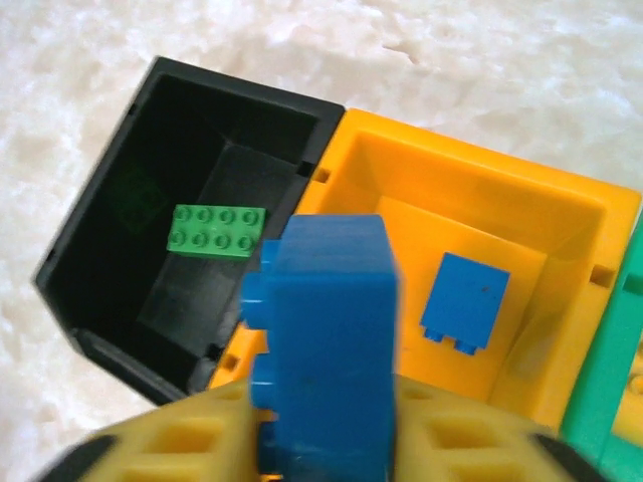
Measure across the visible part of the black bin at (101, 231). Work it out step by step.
Actual span ≈ 18.3 cm
Opposite edges: (102, 368), (246, 82)
Span in the image = sqrt((246 - 102)^2 + (368 - 82)^2) = 320 px
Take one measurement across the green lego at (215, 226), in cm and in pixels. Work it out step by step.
Actual span ≈ 3.3 cm
Opposite edges: (214, 257), (217, 206)
Span in the image = sqrt((217 - 214)^2 + (257 - 206)^2) = 51 px
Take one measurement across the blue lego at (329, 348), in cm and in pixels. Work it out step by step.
Actual span ≈ 2.0 cm
Opposite edges: (267, 348), (395, 348)
Span in the image = 395 - 267 = 128 px
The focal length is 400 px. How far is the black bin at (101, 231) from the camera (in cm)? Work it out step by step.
Distance = focal length * actual span / span in the image = 400 * 18.3 / 320 = 22.9 cm
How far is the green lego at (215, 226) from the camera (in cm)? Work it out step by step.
Distance = focal length * actual span / span in the image = 400 * 3.3 / 51 = 25.9 cm
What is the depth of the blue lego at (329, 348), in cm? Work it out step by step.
Distance = focal length * actual span / span in the image = 400 * 2.0 / 128 = 6.2 cm
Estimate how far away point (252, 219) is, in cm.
24.0
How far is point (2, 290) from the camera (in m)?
0.316
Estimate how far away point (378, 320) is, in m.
0.060
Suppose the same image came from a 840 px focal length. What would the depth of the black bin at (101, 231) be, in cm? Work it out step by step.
Distance = focal length * actual span / span in the image = 840 * 18.3 / 320 = 48.0 cm
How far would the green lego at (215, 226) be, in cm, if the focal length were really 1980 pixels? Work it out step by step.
Distance = focal length * actual span / span in the image = 1980 * 3.3 / 51 = 128.1 cm
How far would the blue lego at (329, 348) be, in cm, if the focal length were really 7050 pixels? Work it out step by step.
Distance = focal length * actual span / span in the image = 7050 * 2.0 / 128 = 110.2 cm
